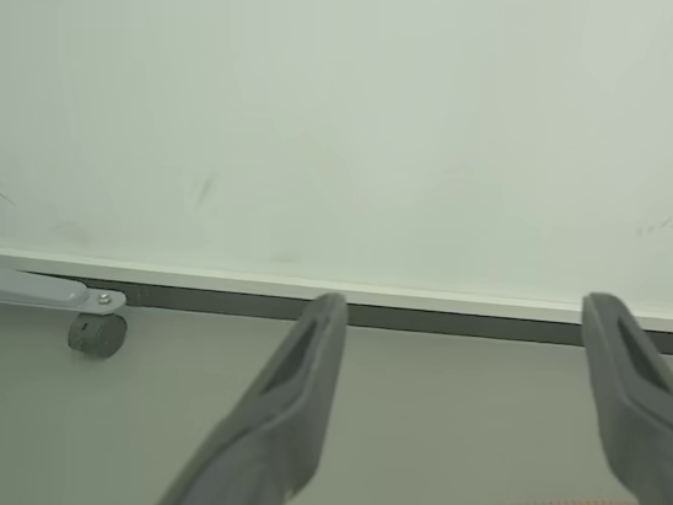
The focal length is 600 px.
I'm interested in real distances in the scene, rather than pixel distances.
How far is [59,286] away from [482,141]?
0.53 meters

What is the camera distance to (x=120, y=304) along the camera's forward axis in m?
0.78

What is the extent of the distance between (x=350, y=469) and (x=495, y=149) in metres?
0.40

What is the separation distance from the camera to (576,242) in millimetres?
719

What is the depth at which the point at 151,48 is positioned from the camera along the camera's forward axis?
2.259ft

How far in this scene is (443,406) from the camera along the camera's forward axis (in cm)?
71.7

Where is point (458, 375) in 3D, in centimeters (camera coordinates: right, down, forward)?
(16.1, 16.1, 76.0)

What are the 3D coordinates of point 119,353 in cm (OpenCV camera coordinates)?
(-25.9, 12.5, 78.6)

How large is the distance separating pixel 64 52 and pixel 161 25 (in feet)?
0.37

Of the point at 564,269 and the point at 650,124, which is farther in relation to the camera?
the point at 564,269

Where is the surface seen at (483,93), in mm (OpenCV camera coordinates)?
(164, -177, 651)

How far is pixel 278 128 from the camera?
27.95 inches

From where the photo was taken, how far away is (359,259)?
0.78 meters

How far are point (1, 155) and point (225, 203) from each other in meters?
0.26

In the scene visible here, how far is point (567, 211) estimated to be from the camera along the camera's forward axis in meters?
0.70

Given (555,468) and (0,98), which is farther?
(0,98)

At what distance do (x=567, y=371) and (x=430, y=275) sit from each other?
0.752 feet

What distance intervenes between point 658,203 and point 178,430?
62.2 cm

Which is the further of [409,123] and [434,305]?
[434,305]

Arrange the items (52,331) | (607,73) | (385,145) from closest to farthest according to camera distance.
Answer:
(607,73)
(385,145)
(52,331)

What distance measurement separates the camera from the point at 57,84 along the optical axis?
726mm

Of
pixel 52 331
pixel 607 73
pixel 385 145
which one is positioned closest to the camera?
pixel 607 73

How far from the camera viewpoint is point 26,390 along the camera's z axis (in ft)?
2.43
